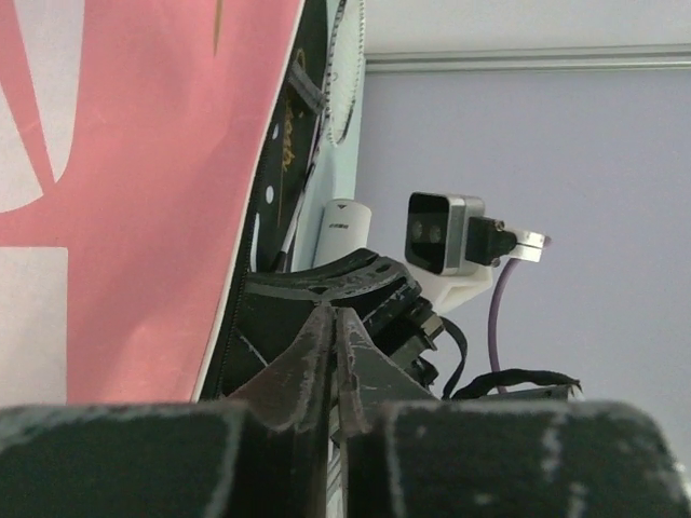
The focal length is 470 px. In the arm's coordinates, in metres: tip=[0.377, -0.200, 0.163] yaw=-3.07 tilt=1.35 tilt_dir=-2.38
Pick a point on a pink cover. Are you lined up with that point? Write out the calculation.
Pink cover: pixel (73, 116)
Where the gripper would land, going straight down: (102, 294)
Error right in the image: about -0.005 m
Error up in the image: about 0.064 m
Image right, in the arm's axes = (cos(yaw), sin(yaw)) = (cos(-3.07), sin(-3.07)) = (-0.997, -0.072)
Image up, in the arm's axes = (-sin(yaw), cos(yaw)) = (0.072, -0.997)
Move = error right * image right + error up * image up = -0.005 * (-0.997, -0.072) + 0.064 * (0.072, -0.997) = (0.010, -0.063) m
New position = tip + move = (0.377, -0.200) + (0.010, -0.063) = (0.387, -0.263) m
Distance to move = sqrt(0.010^2 + (-0.063)^2) = 0.064 m
Lined up (within 0.02 m)? 0.064 >= 0.02, so no
